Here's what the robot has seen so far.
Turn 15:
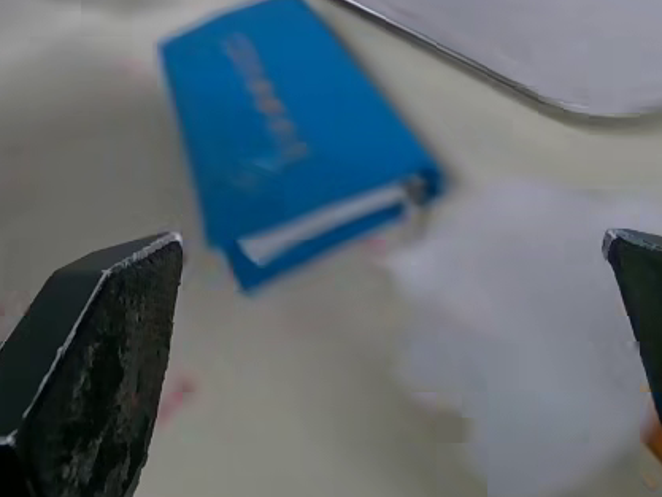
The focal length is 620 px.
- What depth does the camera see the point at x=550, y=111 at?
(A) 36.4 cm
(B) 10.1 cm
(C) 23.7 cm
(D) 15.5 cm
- C
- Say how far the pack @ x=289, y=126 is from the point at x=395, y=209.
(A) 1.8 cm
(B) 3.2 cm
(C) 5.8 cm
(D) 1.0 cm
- C
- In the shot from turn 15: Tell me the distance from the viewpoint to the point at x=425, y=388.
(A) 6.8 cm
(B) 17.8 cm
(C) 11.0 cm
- B
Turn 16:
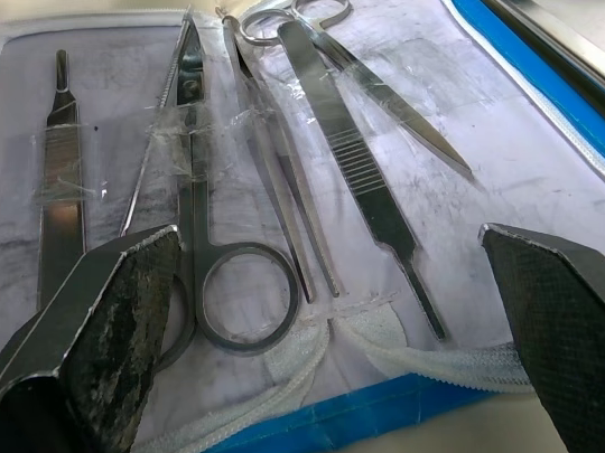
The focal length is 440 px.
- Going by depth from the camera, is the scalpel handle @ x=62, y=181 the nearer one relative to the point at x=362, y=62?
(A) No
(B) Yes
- B
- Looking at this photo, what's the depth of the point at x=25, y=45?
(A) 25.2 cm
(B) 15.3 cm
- B
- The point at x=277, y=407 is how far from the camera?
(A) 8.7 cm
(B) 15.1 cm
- A
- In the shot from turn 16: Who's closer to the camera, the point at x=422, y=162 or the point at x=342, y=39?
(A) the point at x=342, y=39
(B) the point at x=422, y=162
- B
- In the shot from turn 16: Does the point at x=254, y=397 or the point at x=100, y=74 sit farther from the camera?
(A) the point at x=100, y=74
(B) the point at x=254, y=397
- A
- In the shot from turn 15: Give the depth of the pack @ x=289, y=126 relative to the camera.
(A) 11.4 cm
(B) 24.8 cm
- B
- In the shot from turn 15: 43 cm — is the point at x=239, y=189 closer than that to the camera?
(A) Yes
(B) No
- A
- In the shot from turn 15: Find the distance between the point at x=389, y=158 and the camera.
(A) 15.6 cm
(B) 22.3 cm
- B
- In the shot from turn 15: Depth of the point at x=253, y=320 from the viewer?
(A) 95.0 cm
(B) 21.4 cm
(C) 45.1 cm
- B
